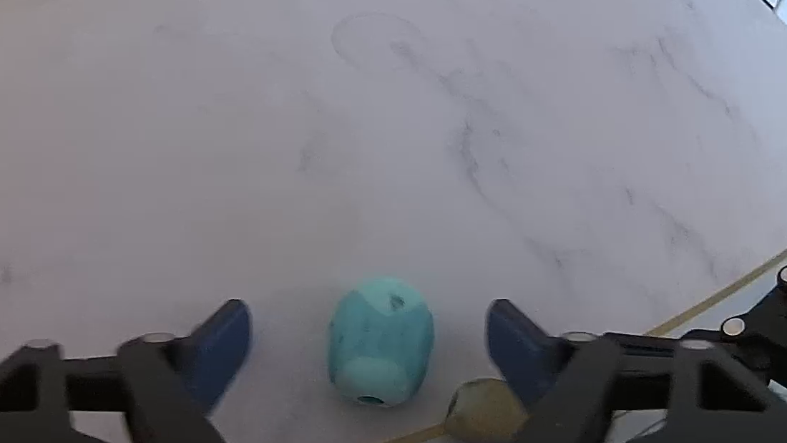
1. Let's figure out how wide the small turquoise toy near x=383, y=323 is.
Around 3.0 centimeters across.
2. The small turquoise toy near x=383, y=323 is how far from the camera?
Roughly 15.0 centimeters.
